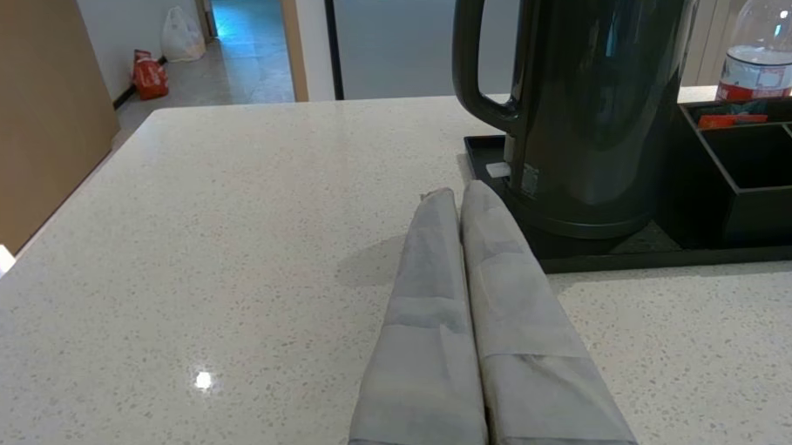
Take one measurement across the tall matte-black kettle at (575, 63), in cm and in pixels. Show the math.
Real size ≈ 18.2 cm
Endpoints: (453, 36), (678, 86)
Apparent size = √((678 - 453)² + (86 - 36)²) = 230 px
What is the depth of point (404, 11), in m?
1.87
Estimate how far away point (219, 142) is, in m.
0.71
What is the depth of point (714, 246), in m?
0.48
